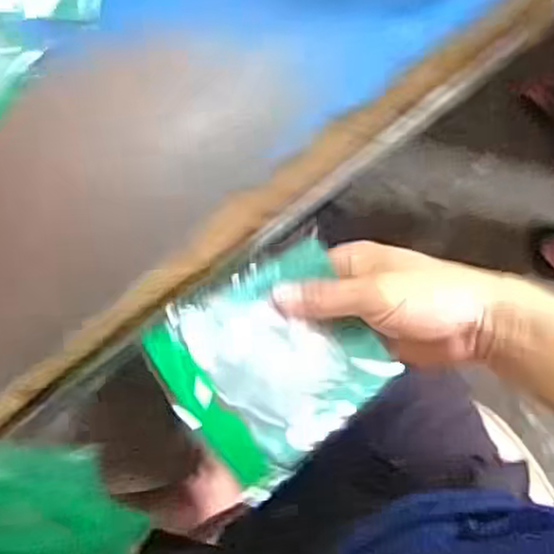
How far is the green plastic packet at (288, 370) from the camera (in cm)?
40.8
